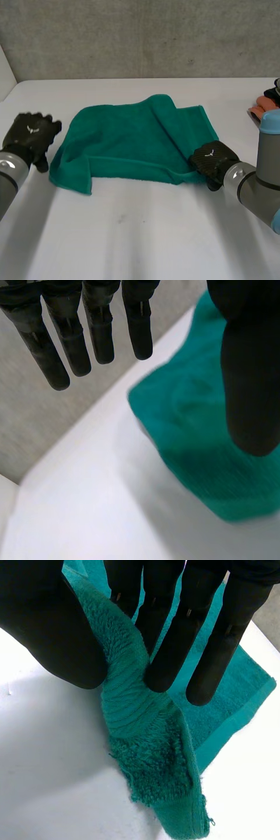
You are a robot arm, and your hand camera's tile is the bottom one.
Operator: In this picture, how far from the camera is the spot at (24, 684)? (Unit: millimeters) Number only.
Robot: 143
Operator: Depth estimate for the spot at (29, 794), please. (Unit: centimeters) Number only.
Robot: 11.7
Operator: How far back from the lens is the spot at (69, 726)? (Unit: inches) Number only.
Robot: 5.7
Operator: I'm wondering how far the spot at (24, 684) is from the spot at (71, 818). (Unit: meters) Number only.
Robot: 0.085
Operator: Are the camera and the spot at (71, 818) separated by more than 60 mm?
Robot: yes
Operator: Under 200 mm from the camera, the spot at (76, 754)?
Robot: yes
